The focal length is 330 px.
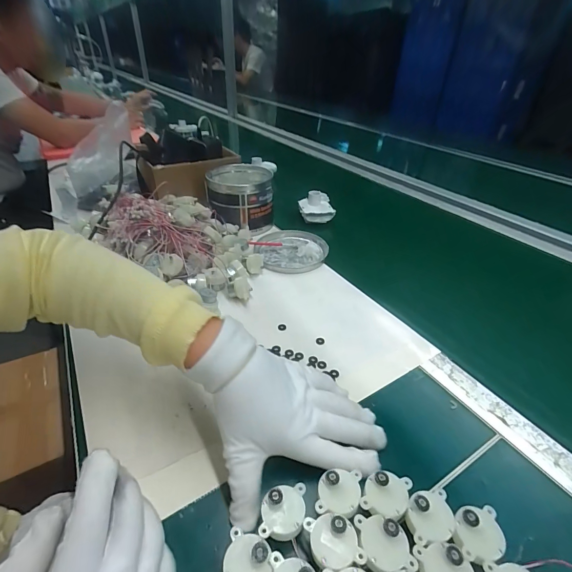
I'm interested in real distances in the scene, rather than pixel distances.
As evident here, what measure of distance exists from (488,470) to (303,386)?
0.179 metres

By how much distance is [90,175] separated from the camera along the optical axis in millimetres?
686

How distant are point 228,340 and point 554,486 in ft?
1.002

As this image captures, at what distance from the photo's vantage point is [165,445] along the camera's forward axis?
0.303 meters

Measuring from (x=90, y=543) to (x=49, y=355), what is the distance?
0.622 meters

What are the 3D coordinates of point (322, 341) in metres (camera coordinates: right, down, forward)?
(0.046, 0.070, 0.415)

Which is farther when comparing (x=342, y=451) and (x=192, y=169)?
(x=192, y=169)

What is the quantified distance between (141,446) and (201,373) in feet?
0.389

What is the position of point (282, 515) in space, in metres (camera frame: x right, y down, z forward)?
(-0.002, 0.165, 0.238)

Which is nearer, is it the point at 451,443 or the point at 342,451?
the point at 342,451

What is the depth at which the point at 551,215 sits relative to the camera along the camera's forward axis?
1332 mm

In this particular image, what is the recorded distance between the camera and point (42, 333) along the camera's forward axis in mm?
684

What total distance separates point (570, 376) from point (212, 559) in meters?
1.022

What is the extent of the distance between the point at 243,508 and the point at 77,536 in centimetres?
11.2

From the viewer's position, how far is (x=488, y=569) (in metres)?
0.217

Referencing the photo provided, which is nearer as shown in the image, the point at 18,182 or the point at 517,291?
the point at 517,291

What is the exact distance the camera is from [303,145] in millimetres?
1237

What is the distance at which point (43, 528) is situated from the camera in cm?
18.9

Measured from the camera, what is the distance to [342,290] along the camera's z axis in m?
0.497

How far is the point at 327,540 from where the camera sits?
0.744 feet

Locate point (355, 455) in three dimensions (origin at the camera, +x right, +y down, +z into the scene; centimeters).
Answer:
(6.0, 14.6, 28.4)

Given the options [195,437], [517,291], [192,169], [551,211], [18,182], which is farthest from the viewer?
[551,211]

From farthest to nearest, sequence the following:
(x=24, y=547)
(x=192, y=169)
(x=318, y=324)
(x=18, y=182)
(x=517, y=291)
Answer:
(x=18, y=182) > (x=517, y=291) > (x=192, y=169) > (x=318, y=324) > (x=24, y=547)
